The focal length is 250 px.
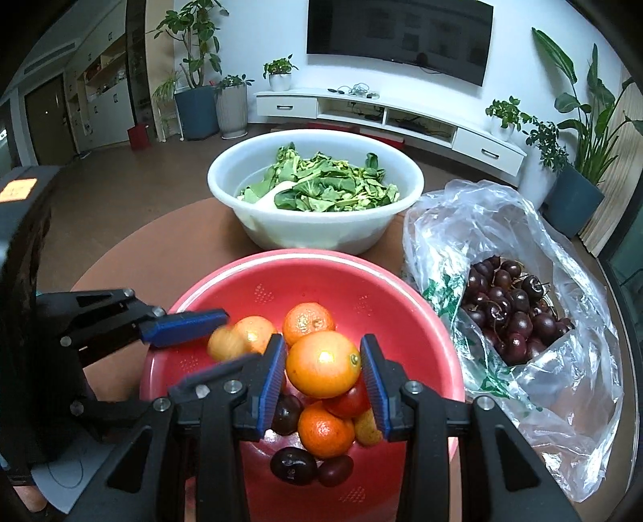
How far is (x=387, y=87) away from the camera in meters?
1.405

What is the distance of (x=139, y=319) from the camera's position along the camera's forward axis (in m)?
0.111

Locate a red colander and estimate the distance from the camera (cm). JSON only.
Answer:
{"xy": [322, 273], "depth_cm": 18.6}

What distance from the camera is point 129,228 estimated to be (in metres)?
1.043

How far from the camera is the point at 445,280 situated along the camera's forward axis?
0.534ft

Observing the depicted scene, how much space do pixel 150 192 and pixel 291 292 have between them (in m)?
1.673

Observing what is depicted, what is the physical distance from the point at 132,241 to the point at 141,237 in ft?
0.049

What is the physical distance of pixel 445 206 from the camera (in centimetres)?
19.1

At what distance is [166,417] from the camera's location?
56mm

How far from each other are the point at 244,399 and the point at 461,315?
0.494 ft

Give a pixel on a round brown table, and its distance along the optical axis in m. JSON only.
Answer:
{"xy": [161, 241], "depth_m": 0.272}

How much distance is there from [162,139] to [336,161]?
283.1 centimetres

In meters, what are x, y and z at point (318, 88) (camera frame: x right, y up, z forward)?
(-0.030, 1.540, 1.559)

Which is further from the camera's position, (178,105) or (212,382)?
(178,105)

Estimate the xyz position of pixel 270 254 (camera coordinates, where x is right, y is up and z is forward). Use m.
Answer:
(-0.039, 0.019, 0.184)

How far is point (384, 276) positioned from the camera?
173 millimetres

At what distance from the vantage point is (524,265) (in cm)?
19.9

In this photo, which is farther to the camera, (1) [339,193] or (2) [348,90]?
(2) [348,90]

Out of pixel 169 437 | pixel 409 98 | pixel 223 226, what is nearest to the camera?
pixel 169 437
